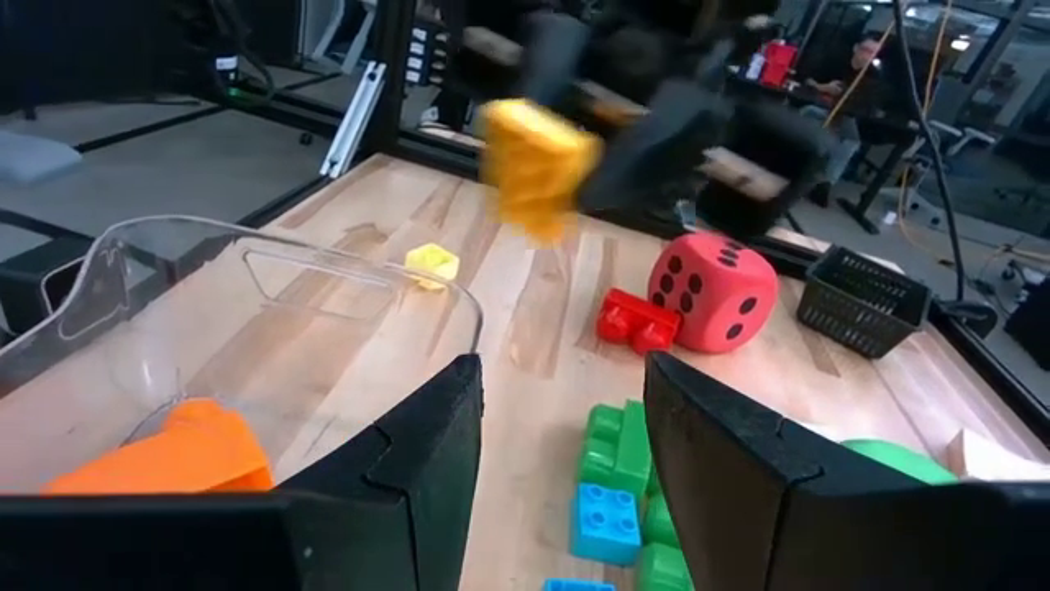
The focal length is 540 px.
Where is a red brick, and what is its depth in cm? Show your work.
Pixel: (632, 320)
Opposite edges: (600, 310), (673, 339)
Size in pixels = sqrt((673 - 600)^2 + (339 - 310)^2) = 79 px
True size: about 6.4 cm
Depth = focal length * true size / size in pixels = 540 * 6.4 / 79 = 43.7 cm
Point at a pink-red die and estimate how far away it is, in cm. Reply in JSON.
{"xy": [714, 296], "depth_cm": 42.6}
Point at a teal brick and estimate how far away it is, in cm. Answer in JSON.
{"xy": [602, 522], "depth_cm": 27.4}
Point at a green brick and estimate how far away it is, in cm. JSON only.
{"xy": [616, 439], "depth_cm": 32.1}
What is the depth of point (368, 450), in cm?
6.7
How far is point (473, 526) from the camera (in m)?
0.278
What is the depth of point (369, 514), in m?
0.050
